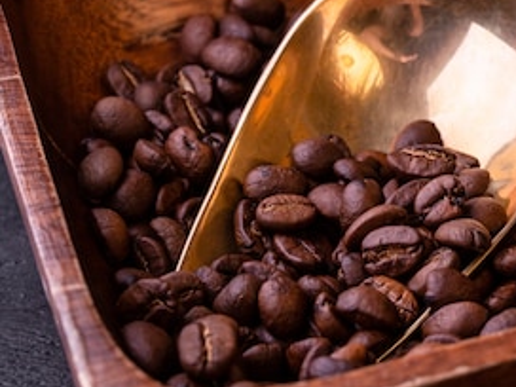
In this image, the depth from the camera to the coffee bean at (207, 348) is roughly 42.6 cm.
